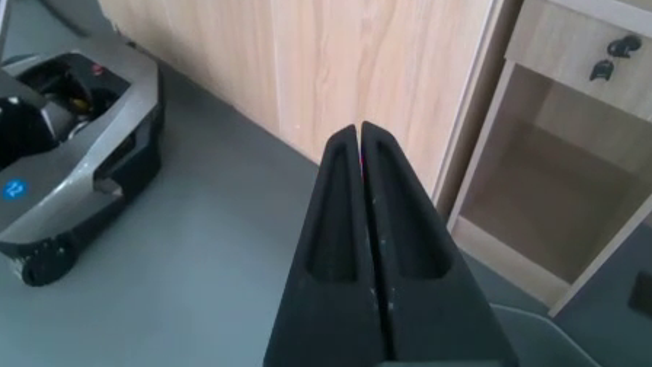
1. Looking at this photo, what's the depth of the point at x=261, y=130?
50.5in
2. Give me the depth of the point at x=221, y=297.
40.3in
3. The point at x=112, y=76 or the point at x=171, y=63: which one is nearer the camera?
the point at x=112, y=76
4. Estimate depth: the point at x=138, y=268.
41.4in
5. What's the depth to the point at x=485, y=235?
41.6in
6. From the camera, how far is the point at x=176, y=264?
41.8in
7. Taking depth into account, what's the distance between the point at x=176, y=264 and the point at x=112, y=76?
17.3in
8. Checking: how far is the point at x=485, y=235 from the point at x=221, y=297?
22.3in
